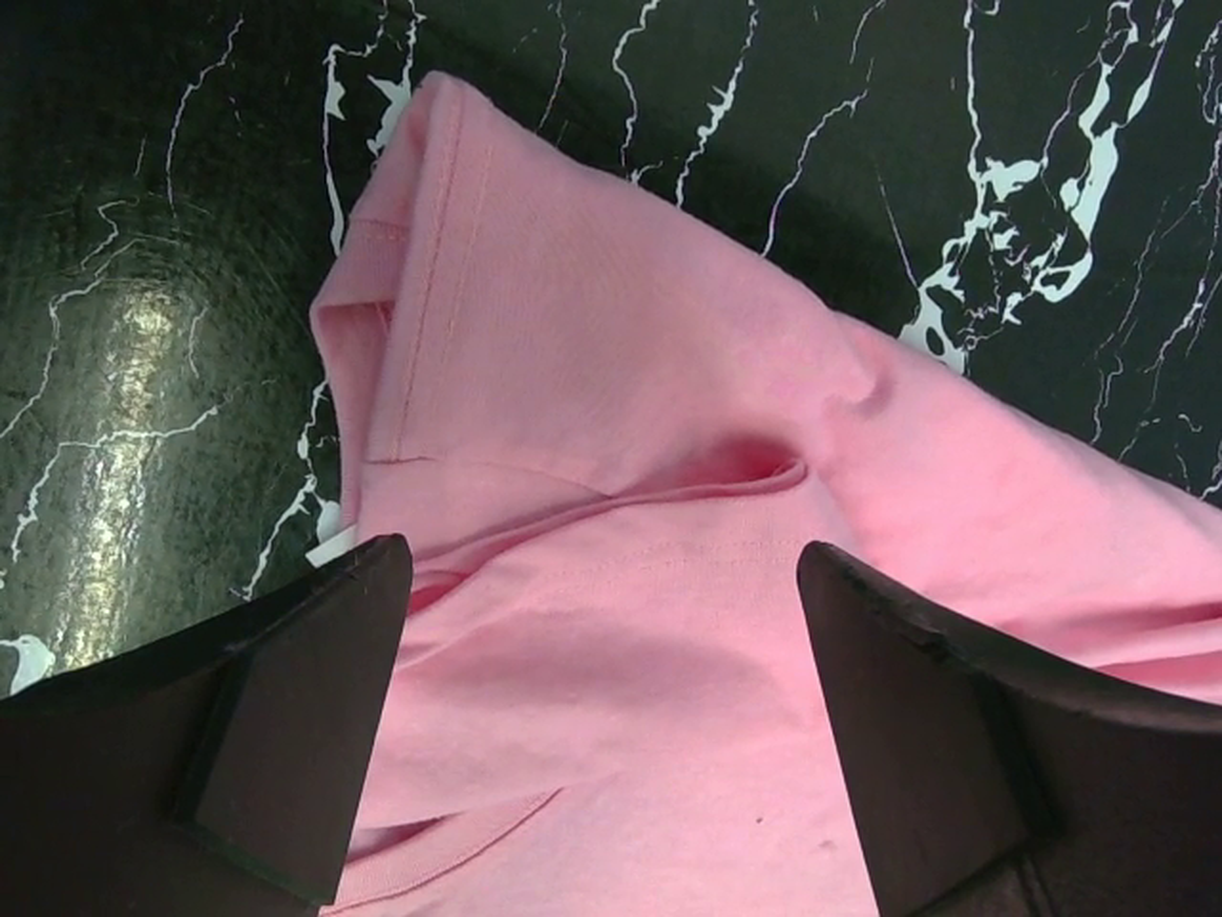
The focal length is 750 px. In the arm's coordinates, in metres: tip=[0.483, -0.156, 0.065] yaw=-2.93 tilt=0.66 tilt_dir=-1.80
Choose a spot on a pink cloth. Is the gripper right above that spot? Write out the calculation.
Pink cloth: pixel (631, 438)
Spot straight below the gripper: (552, 498)
Error right in the picture ≈ 0.021 m
Error up in the picture ≈ 0.015 m
Picture right, in the arm's axes = (cos(yaw), sin(yaw)) = (cos(-2.93), sin(-2.93)) = (-0.978, -0.210)
Picture up, in the arm's axes = (-sin(yaw), cos(yaw)) = (0.210, -0.978)
Move = error right × picture right + error up × picture up = 0.021 × (-0.978, -0.210) + 0.015 × (0.210, -0.978) = (-0.017, -0.019) m
New position = tip + move = (0.483, -0.156) + (-0.017, -0.019) = (0.466, -0.175) m
Distance to move = √((-0.017)² + (-0.019)²) = 0.025 m
Lined up (within 0.02 m)? 0.025 ≥ 0.02, so no
